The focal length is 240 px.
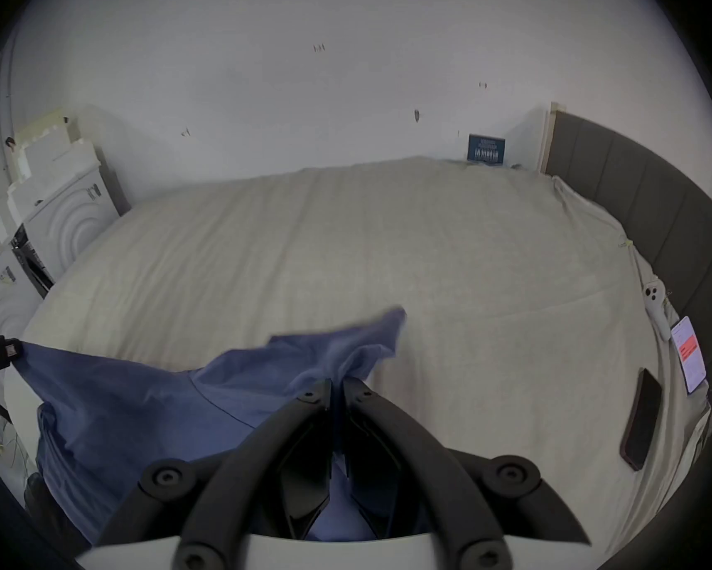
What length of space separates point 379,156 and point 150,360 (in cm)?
94.1

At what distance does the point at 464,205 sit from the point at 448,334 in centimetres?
35.8

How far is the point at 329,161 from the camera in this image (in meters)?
0.85

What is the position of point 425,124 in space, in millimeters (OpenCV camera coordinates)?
(276, -605, 742)

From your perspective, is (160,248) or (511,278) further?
(160,248)

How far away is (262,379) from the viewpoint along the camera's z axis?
214 mm

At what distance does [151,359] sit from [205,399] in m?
0.15

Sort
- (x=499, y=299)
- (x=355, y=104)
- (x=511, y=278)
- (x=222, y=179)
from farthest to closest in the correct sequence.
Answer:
1. (x=222, y=179)
2. (x=355, y=104)
3. (x=511, y=278)
4. (x=499, y=299)

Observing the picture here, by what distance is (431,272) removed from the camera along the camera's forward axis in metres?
0.35

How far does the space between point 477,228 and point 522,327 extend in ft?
0.76

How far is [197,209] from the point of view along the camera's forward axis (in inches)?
24.28

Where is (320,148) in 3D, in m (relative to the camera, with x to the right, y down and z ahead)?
(-0.135, -0.531, 0.815)

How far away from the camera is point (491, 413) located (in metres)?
0.20

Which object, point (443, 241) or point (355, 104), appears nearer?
point (443, 241)

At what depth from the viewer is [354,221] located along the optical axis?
18.33 inches

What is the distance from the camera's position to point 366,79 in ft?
2.07

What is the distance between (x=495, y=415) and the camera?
0.20m

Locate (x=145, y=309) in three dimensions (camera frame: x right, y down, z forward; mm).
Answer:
(-381, 49, 315)

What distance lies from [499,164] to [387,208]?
0.72 meters

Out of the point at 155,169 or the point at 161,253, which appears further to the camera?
the point at 155,169

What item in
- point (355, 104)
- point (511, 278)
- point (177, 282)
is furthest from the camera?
point (355, 104)

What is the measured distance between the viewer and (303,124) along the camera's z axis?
74.3 centimetres

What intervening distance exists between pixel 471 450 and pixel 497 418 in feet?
0.15
